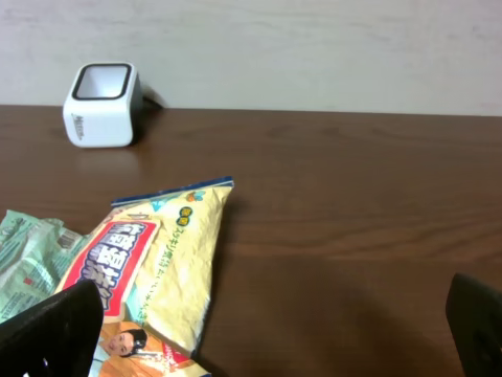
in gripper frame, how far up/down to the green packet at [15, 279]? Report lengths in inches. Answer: Move the gripper 3.4 inches down.
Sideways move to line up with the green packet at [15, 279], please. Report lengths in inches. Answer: It's 7.1 inches to the left.
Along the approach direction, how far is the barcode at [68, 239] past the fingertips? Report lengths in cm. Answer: About 17.5 centimetres along the axis.
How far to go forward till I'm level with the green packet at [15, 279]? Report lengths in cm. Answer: About 11.7 centimetres, forward only.
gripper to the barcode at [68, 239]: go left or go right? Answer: Left, as far as I can tell.
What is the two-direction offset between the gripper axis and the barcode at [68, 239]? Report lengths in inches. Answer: You'd move 6.9 inches to the left and 3.6 inches down.
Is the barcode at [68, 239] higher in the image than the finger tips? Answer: Yes.
